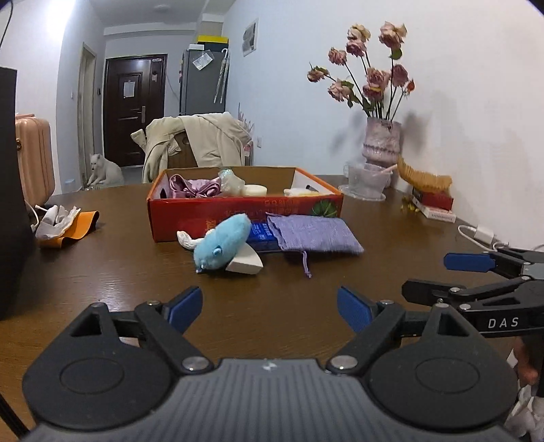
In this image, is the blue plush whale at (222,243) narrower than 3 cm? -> No.
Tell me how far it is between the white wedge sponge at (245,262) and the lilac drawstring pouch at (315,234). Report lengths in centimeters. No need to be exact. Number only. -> 11
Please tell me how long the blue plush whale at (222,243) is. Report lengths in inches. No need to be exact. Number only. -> 3
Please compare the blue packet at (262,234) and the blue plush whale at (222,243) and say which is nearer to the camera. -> blue plush whale
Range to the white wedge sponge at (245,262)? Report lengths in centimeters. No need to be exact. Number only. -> 30
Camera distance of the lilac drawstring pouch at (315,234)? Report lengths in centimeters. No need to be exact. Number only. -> 35
